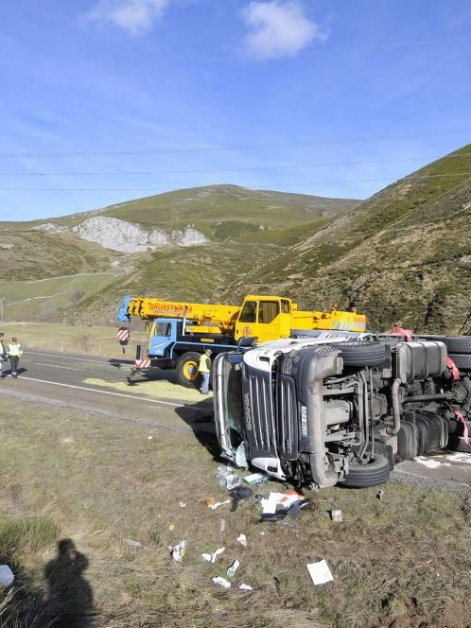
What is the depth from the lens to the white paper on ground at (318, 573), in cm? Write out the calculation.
Edge pixels: (315, 561), (324, 584)
Actual span across the view ≈ 24.0 cm
Span in pixels = √((324 − 315)² + (584 − 561)²) = 25 px
Focal length ≈ 500 px
Depth = focal length × actual span ÷ span in pixels = 500 × 24.0 ÷ 25 = 480.0 cm
